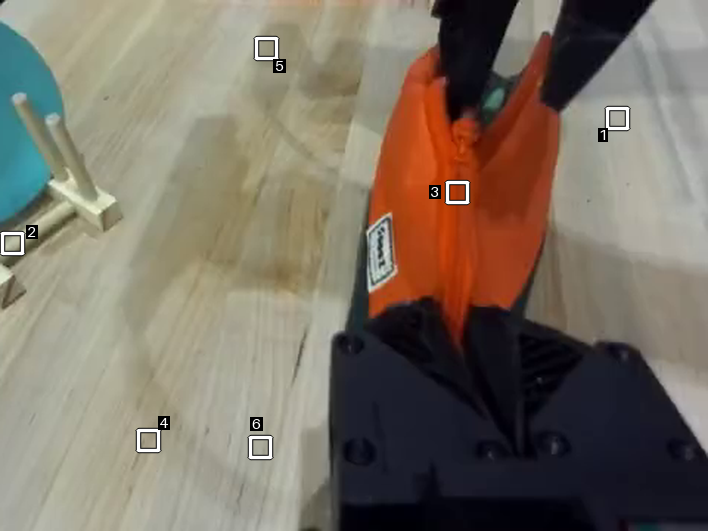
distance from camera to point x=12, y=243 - 282 mm
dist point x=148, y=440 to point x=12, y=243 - 139 mm
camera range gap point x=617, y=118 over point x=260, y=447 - 167 mm
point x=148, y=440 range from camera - 236 mm
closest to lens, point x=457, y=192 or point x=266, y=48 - point x=457, y=192
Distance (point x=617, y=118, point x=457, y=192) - 249 mm
